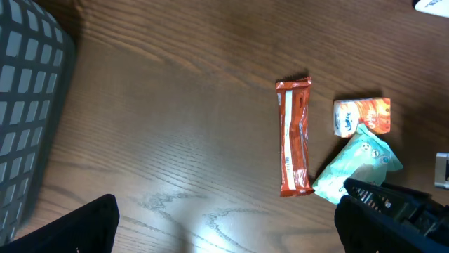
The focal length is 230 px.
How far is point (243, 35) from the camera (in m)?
0.34
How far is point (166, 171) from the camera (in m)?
0.36
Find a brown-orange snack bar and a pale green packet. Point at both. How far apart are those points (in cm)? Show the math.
Brown-orange snack bar: at (293, 91), depth ≈ 34.3 cm
Pale green packet: at (365, 159), depth ≈ 31.6 cm
Gap across the image ≈ 13.6 cm
Depth gap = 34.3 - 31.6 = 2.7 cm
Distance = √(gap across the image² + depth gap²) = √(13.6² + 2.7²) = 13.9 cm
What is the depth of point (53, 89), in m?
0.30
